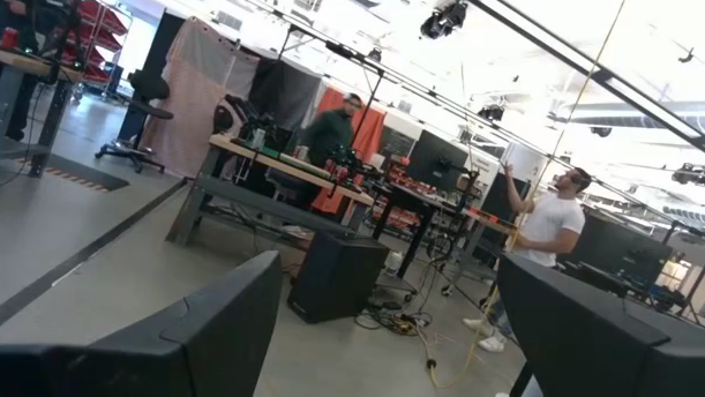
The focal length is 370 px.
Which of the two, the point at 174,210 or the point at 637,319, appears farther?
the point at 174,210

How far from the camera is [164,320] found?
0.065 metres

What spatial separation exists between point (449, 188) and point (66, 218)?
9.210 feet

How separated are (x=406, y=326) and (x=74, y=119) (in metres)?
4.548

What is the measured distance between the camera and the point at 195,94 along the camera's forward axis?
12.523 feet

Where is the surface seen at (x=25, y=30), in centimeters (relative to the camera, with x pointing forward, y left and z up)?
(231.7, 200.6, 103.1)

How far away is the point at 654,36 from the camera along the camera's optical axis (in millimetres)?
3815

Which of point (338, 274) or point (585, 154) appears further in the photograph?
point (585, 154)

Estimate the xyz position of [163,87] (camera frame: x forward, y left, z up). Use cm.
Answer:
(365.8, 184.5, 108.5)

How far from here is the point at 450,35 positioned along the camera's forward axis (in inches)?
188.21

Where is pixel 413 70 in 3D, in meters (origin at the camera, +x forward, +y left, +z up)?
(5.030, -0.822, 1.713)

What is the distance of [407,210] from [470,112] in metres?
2.320

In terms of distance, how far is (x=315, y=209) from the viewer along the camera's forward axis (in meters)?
2.820

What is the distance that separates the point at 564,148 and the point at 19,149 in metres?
5.707

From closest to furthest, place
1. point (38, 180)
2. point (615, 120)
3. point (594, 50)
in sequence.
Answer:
point (38, 180) < point (594, 50) < point (615, 120)

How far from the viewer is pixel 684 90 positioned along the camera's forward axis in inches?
166.15

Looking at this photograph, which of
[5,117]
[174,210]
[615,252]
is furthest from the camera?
[615,252]

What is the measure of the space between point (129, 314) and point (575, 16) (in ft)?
15.666

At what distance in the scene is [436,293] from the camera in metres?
3.963

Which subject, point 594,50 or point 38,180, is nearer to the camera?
point 38,180

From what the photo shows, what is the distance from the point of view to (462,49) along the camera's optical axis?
491.5 cm

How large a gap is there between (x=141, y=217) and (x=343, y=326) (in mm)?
1768

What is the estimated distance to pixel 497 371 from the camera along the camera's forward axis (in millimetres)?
2693
